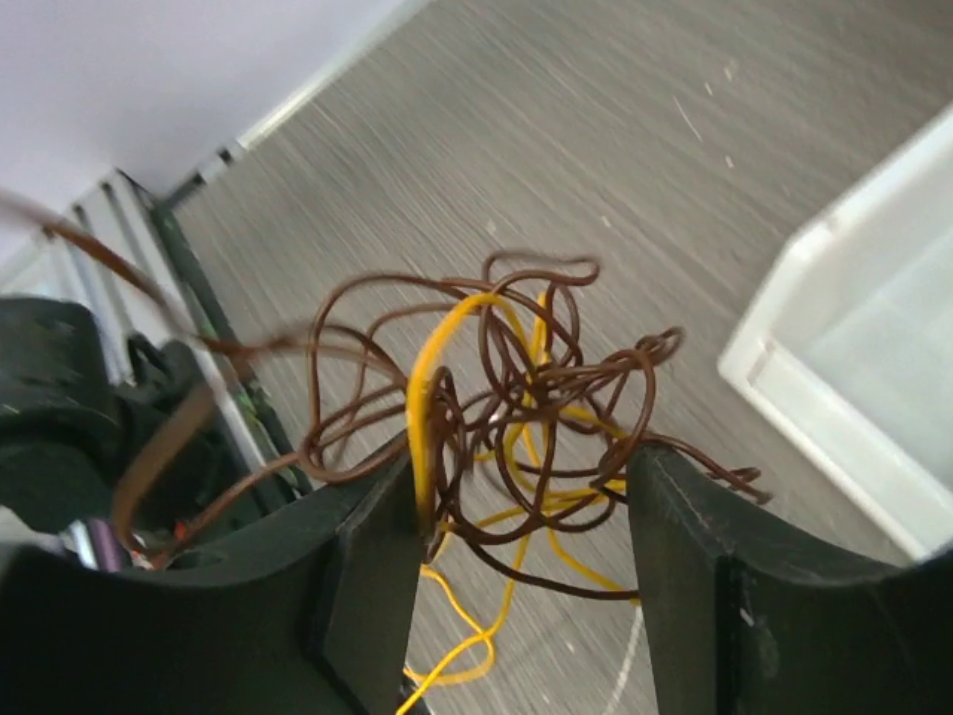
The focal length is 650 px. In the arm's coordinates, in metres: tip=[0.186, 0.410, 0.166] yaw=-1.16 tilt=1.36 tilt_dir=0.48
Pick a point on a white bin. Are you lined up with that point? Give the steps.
White bin: pixel (952, 350)
Going straight down, the gripper lands at: (641, 560)
Gap right in the image ≈ 0.141 m
Gap up in the image ≈ 0.078 m
Image right, in the arm's axes = (cos(yaw), sin(yaw)) = (cos(-1.16), sin(-1.16)) = (0.399, -0.917)
Image up, in the arm's axes = (-sin(yaw), cos(yaw)) = (0.917, 0.399)
Move = gap right × image right + gap up × image up = 0.141 × (0.399, -0.917) + 0.078 × (0.917, 0.399) = (0.128, -0.098) m
Target = tip + move = (0.186, 0.410) + (0.128, -0.098) = (0.314, 0.312) m
Length of the move = √(0.128² + (-0.098)²) = 0.161 m
Lined up (within 0.02 m)? 0.161 ≥ 0.02, so no
